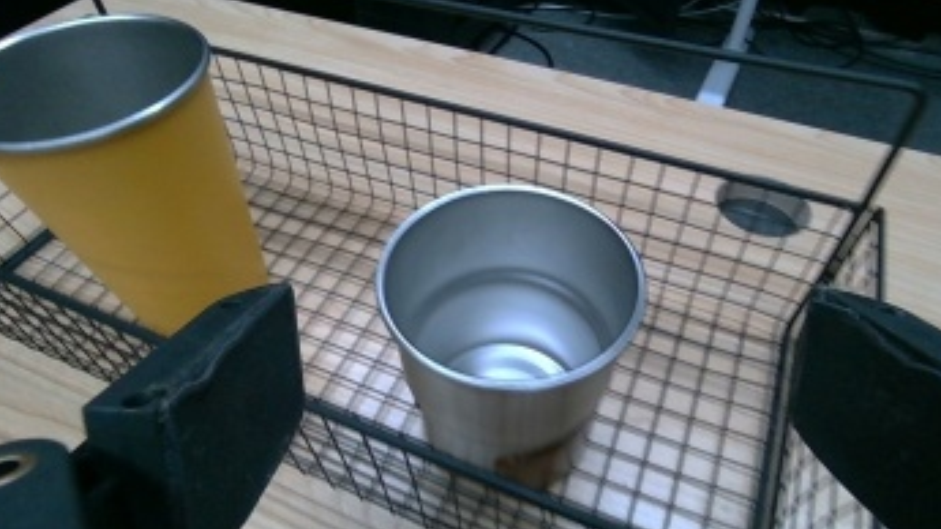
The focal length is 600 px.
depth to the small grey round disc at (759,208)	318 millimetres
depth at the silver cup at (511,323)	232 millimetres
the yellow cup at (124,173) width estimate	79 millimetres
